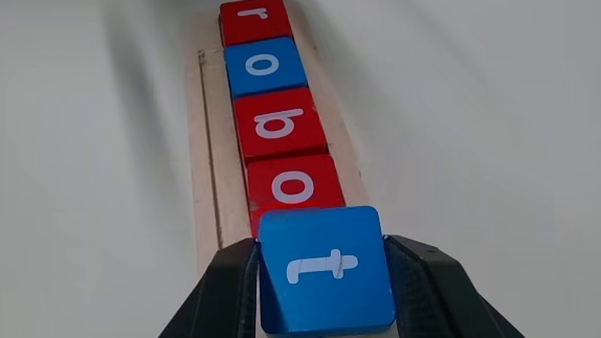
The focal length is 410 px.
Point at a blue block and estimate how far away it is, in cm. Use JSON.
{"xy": [331, 293], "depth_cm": 9.4}
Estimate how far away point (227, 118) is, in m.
0.166
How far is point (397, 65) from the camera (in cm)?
18.4
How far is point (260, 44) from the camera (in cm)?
17.8
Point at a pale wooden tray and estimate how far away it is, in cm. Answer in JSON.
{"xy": [219, 188], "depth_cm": 15.1}
